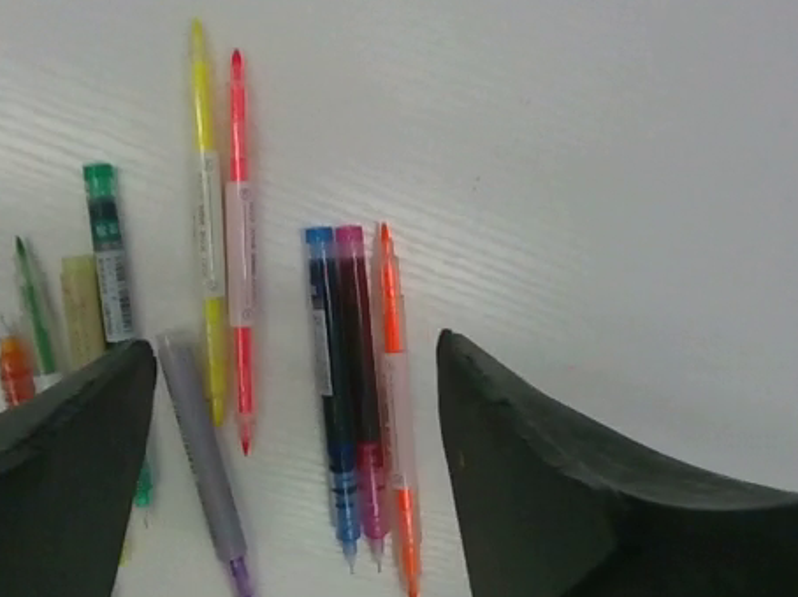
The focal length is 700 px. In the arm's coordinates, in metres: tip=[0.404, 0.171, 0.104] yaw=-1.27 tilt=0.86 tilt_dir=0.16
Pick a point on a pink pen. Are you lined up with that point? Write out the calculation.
Pink pen: pixel (238, 192)
Where the gripper would land if lowered straight down: (260, 313)
Offset right in the image ≈ -0.007 m
Offset up in the image ≈ 0.041 m
Image right, in the arm's axes = (cos(yaw), sin(yaw)) = (cos(-1.27), sin(-1.27)) = (0.296, -0.955)
Image up, in the arm's axes = (-sin(yaw), cos(yaw)) = (0.955, 0.296)
Move = offset right * image right + offset up * image up = -0.007 * (0.296, -0.955) + 0.041 * (0.955, 0.296) = (0.037, 0.019) m
New position = tip + move = (0.404, 0.171) + (0.037, 0.019) = (0.441, 0.190) m
Distance to move = sqrt(0.037^2 + 0.019^2) = 0.042 m
Lined up (within 0.02 m)? 0.042 >= 0.02, so no
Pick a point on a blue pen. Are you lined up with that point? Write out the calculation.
Blue pen: pixel (333, 376)
Where the gripper would land if lowered straight down: (260, 313)
Offset right in the image ≈ 0.025 m
Offset up in the image ≈ -0.022 m
Image right, in the arm's axes = (cos(yaw), sin(yaw)) = (cos(-1.27), sin(-1.27)) = (0.296, -0.955)
Image up, in the arm's axes = (-sin(yaw), cos(yaw)) = (0.955, 0.296)
Move = offset right * image right + offset up * image up = 0.025 * (0.296, -0.955) + (-0.022) * (0.955, 0.296) = (-0.014, -0.030) m
New position = tip + move = (0.404, 0.171) + (-0.014, -0.030) = (0.390, 0.141) m
Distance to move = sqrt((-0.014)^2 + (-0.030)^2) = 0.033 m
Lined up (within 0.02 m)? 0.033 >= 0.02, so no
